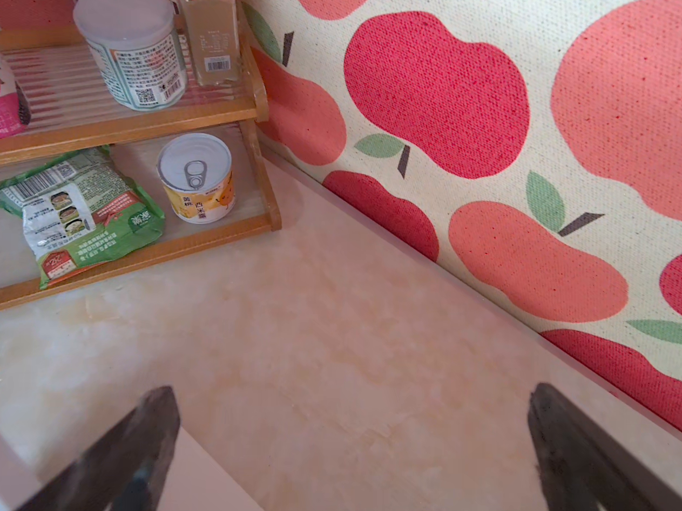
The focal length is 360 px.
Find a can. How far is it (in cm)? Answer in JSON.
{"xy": [194, 164], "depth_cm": 39.4}
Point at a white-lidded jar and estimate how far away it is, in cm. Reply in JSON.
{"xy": [122, 13], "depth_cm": 28.0}
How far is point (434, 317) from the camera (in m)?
0.432
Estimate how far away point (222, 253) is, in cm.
42.8
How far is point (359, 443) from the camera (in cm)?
35.2
